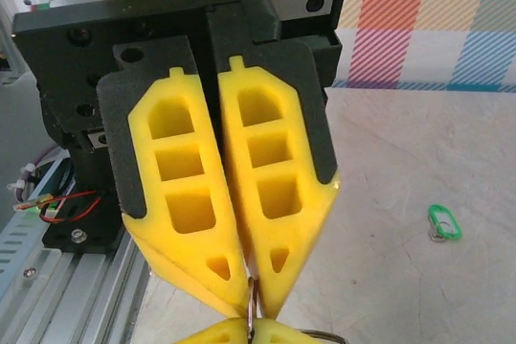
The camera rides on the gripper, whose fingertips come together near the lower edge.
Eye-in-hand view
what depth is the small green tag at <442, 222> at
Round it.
About 0.36 metres
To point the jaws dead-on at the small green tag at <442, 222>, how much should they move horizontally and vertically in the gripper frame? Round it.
Right by 0.19 metres and down by 0.11 metres
